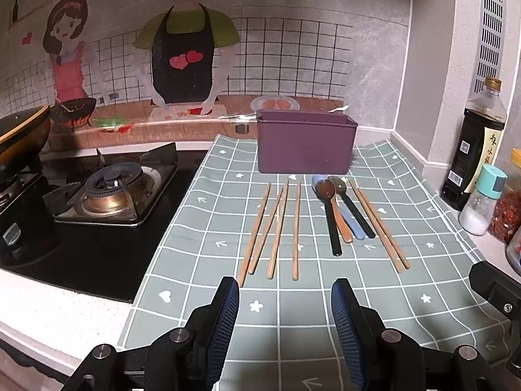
Query: The gas stove at (82,224) or the purple utensil box at (295,140): which one is nearer the camera?
Result: the gas stove
Query: What does the purple utensil box at (295,140) measure across? Give it in centimeters. Roughly is fine. Write numbers in words.
Result: eighteen centimetres
